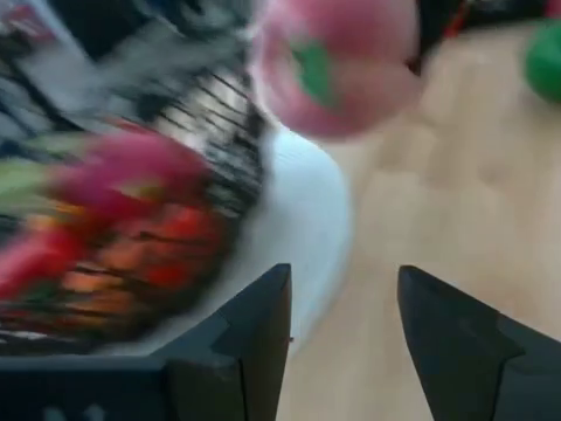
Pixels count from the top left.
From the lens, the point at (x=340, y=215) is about 312 millimetres away.
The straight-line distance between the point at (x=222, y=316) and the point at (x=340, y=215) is 247 millimetres.
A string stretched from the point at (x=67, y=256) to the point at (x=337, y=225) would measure 195 millimetres.
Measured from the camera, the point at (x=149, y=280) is 274 millimetres away.
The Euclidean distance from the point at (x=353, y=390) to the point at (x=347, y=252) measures 101 millimetres.
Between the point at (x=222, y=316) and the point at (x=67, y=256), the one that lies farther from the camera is the point at (x=67, y=256).
